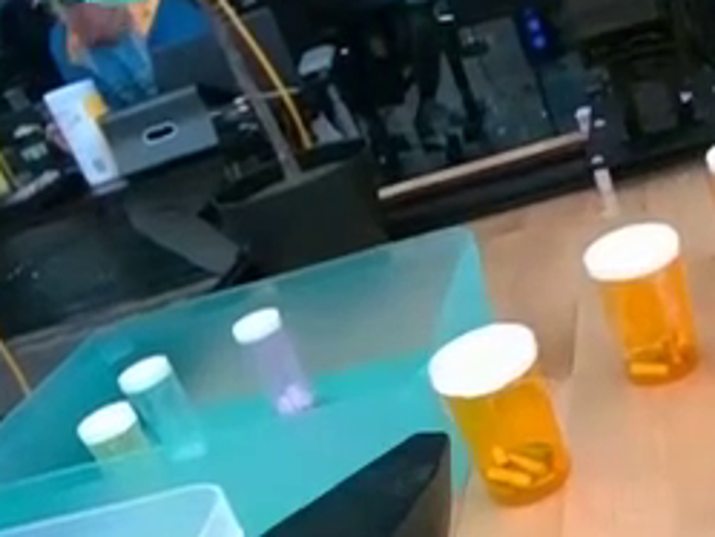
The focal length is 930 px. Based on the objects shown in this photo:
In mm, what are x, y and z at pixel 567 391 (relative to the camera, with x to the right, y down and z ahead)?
(103, 61, 446)

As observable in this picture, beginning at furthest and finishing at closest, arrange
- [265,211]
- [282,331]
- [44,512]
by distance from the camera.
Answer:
[265,211] > [282,331] > [44,512]

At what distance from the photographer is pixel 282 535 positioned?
0.262 feet

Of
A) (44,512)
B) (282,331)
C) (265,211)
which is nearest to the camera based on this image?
(44,512)

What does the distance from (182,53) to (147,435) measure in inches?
71.11

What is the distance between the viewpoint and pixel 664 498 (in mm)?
344

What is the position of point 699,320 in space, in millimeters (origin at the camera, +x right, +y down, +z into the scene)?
(175, 26, 455)

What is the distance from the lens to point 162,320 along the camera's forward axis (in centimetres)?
58.1

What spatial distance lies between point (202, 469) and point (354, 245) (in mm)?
273

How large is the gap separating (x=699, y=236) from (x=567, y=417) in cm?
18.9

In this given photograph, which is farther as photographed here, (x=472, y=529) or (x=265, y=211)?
(x=265, y=211)

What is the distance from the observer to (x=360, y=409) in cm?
38.5

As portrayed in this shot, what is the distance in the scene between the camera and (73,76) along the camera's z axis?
229.4cm

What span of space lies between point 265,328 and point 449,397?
0.165 metres

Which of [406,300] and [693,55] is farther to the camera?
[693,55]

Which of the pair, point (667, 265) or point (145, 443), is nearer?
point (667, 265)

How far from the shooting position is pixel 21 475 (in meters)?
0.480

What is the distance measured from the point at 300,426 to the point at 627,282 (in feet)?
0.503

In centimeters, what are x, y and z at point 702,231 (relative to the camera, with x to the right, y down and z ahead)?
(21.4, -2.4, 55.4)

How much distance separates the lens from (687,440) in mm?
370

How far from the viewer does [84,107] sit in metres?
2.087

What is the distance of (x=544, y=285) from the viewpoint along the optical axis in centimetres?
57.0

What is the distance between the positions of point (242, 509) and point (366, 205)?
11.33 inches
